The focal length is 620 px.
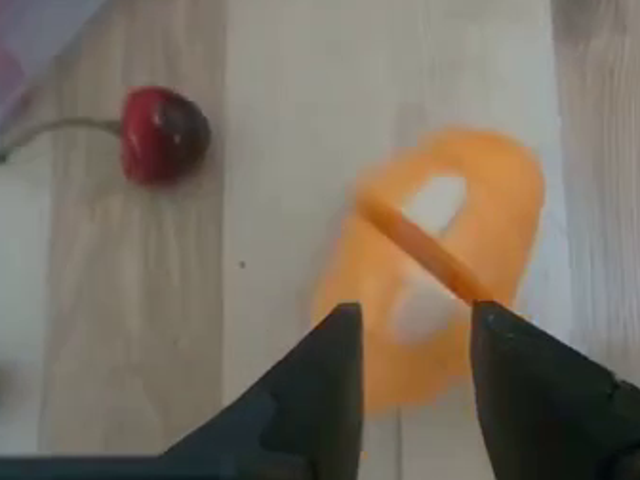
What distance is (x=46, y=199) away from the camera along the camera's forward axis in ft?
0.536

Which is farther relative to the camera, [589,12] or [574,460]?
[589,12]

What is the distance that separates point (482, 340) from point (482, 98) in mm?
82

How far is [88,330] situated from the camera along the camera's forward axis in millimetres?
158

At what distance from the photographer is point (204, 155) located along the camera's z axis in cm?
16.0

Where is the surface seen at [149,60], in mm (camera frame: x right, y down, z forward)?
(-45, -48, 166)

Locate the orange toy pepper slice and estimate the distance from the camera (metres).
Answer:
[442, 244], 0.119 metres

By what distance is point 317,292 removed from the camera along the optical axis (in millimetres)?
153

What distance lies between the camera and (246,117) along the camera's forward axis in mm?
161

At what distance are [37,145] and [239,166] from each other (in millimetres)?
54

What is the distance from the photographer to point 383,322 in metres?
0.118

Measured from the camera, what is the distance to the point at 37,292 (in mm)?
160

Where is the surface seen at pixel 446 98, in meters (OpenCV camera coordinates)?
(0.033, -0.036, 0.157)

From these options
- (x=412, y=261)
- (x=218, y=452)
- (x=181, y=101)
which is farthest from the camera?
(x=181, y=101)

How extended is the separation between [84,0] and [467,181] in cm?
10.7

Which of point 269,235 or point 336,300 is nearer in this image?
point 336,300

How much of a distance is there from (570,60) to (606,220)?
42 mm

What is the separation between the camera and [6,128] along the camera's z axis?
16.7 centimetres
